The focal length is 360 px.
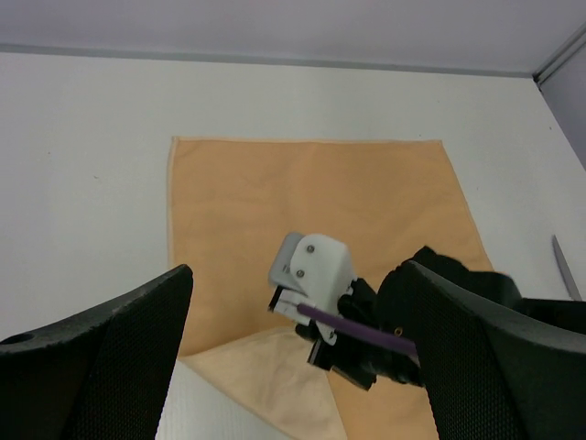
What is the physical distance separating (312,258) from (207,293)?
0.250m

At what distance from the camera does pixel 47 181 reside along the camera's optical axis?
47.1 cm

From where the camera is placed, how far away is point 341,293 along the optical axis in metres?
0.269

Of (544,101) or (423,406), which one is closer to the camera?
(423,406)

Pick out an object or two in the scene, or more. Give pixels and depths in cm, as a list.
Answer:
- utensil [563, 266]: 60.7 cm

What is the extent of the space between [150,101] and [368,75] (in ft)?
1.327

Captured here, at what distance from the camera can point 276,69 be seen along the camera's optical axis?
2.128ft

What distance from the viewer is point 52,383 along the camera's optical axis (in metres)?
0.066

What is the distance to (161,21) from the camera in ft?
1.862

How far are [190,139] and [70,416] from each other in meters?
0.514

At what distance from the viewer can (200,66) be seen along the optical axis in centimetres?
61.2

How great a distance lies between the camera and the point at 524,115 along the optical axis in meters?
0.759

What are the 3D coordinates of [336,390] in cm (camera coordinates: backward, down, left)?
(-44.2, 20.8, -4.7)

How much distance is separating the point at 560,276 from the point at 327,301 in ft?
1.825

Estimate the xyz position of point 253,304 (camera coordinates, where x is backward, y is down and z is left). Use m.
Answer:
(-0.464, 0.106, 0.058)

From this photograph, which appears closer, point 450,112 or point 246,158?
point 246,158

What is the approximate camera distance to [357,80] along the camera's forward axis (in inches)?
26.94

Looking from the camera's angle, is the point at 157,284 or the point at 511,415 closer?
the point at 511,415
